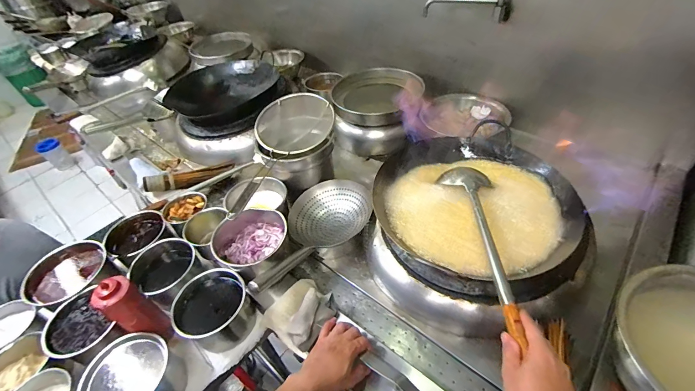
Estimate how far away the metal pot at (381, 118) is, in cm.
121.4
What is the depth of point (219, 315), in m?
0.674
